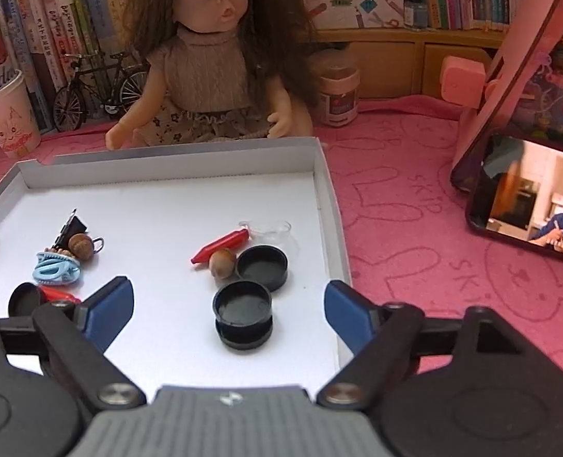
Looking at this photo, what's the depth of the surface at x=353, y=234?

28.2cm, roughly.

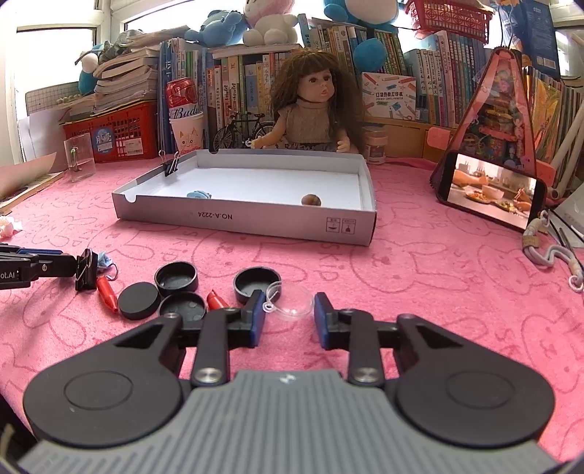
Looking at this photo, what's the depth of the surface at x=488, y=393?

4.0cm, roughly.

